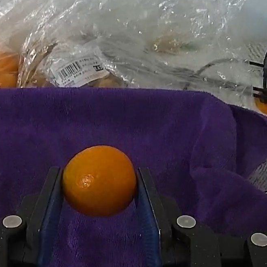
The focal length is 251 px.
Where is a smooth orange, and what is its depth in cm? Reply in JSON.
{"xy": [99, 180], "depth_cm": 10.1}
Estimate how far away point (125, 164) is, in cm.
10.9
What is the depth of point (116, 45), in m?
0.250
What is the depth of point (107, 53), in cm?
24.4
